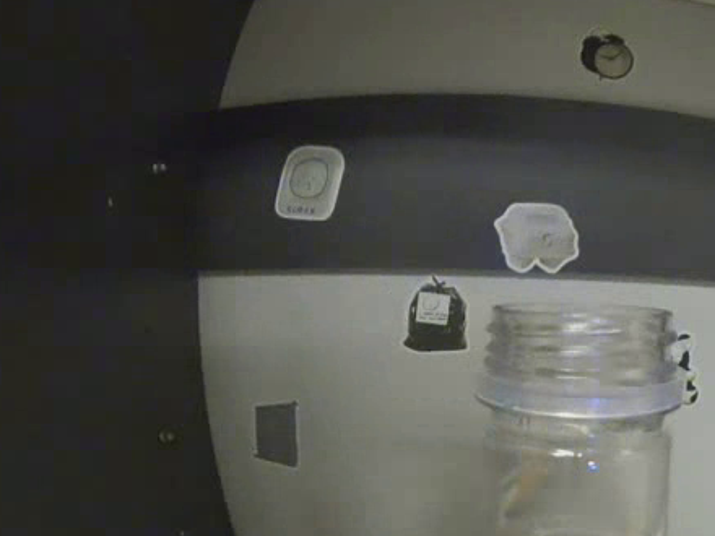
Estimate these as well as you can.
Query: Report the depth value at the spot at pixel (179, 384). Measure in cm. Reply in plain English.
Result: From where the picture was taken, the spot at pixel (179, 384) is about 29.6 centimetres away.
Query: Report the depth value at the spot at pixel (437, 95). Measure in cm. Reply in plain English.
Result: From where the picture was taken, the spot at pixel (437, 95) is about 29.3 centimetres away.
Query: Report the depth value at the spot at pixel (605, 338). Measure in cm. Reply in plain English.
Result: From where the picture was taken, the spot at pixel (605, 338) is about 9.2 centimetres away.
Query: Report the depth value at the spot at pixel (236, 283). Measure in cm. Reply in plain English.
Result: From where the picture was taken, the spot at pixel (236, 283) is about 31.7 centimetres away.
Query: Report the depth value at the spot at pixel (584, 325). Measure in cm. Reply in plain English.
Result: From where the picture was taken, the spot at pixel (584, 325) is about 9.4 centimetres away.
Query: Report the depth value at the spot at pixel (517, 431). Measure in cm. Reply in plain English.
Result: From where the picture was taken, the spot at pixel (517, 431) is about 9.8 centimetres away.
